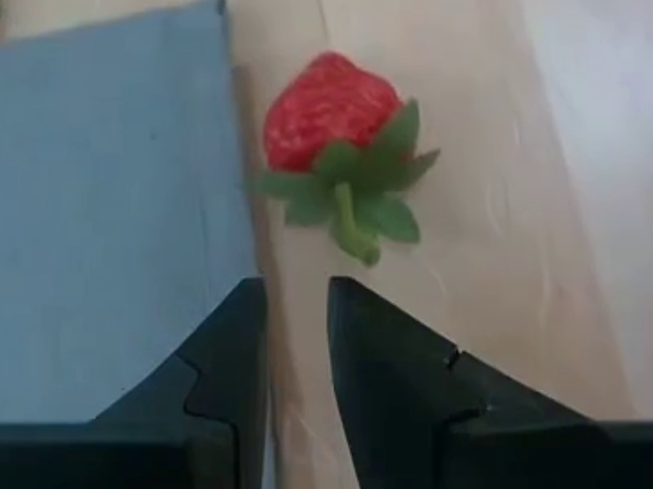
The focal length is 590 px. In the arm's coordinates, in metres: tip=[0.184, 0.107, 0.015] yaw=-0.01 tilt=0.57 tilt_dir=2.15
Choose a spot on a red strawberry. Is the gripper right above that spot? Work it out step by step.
Red strawberry: at (340, 132)
Spot straight below the gripper: (332, 288)
Offset right in the image ≈ 0.008 m
Offset up in the image ≈ 0.031 m
Image right, in the arm's axes = (cos(yaw), sin(yaw)) = (cos(-0.01), sin(-0.01)) = (1.000, -0.010)
Image up, in the arm's axes = (-sin(yaw), cos(yaw)) = (0.010, 1.000)
Move = offset right * image right + offset up * image up = 0.008 * (1.000, -0.010) + 0.031 * (0.010, 1.000) = (0.008, 0.031) m
Goal = tip + move = (0.184, 0.107) + (0.008, 0.031) = (0.192, 0.138) m
Distance to move = sqrt(0.008^2 + 0.031^2) = 0.032 m
Lined up (within 0.02 m)? 0.032 >= 0.02, so no
